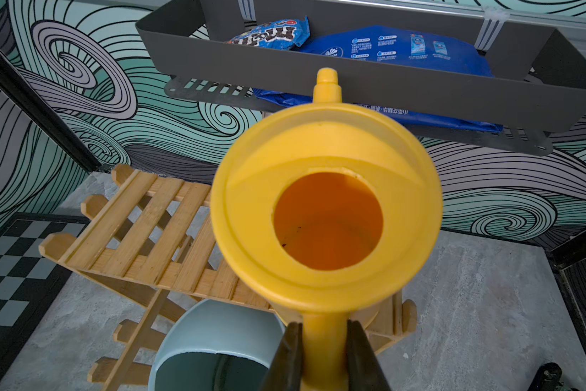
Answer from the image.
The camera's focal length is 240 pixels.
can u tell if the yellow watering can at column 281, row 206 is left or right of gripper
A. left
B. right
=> A
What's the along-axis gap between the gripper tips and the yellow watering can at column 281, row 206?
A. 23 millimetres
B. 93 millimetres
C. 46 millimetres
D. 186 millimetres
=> A
